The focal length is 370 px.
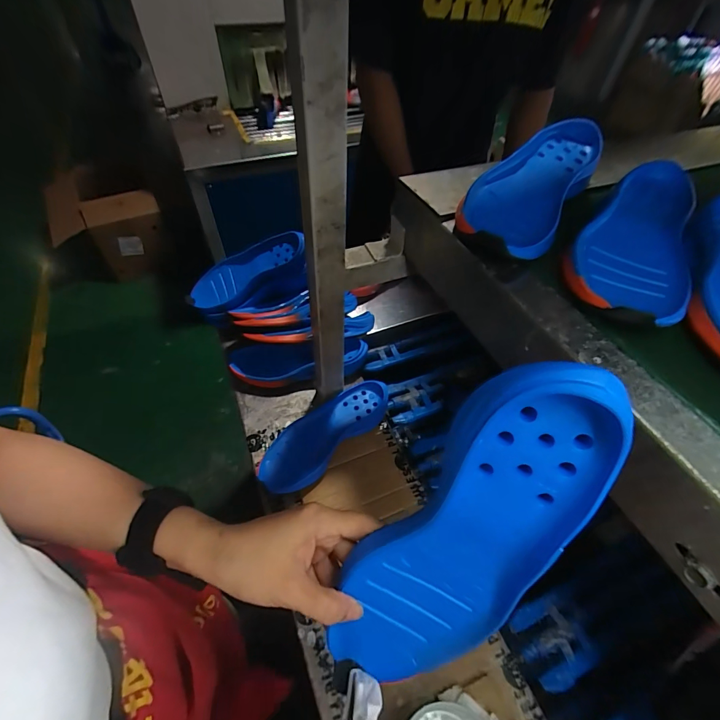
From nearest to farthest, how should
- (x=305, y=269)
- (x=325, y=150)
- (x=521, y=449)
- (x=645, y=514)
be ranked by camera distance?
(x=521, y=449)
(x=645, y=514)
(x=325, y=150)
(x=305, y=269)

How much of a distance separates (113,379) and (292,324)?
1418 mm

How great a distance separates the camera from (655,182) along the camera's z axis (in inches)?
15.10

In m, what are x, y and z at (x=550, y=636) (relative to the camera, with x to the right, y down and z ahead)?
(0.256, 0.373, 0.500)

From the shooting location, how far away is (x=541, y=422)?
0.197 metres

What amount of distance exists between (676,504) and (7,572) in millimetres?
377

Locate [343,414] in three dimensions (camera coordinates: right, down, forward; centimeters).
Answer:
(-2.9, 9.4, 64.4)

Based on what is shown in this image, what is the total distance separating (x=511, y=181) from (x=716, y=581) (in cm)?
36.7

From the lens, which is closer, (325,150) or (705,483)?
(705,483)

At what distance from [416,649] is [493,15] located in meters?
0.880

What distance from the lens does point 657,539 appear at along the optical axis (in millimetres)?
264

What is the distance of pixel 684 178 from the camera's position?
1.263 ft

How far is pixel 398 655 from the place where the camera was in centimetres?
26.6

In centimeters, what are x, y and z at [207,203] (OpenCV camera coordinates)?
(-60.7, -62.4, 148.2)

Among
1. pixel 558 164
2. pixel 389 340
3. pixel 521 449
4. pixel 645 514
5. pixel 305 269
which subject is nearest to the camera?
pixel 521 449

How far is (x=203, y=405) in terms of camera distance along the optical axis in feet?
5.155

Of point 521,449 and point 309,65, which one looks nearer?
point 521,449

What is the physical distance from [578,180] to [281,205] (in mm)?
1237

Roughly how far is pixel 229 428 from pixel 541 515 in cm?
145.3

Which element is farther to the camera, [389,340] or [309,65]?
[389,340]

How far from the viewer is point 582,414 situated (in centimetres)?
18.9

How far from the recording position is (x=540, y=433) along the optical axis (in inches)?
7.83

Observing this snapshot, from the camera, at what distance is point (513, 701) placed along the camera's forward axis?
43.2 centimetres
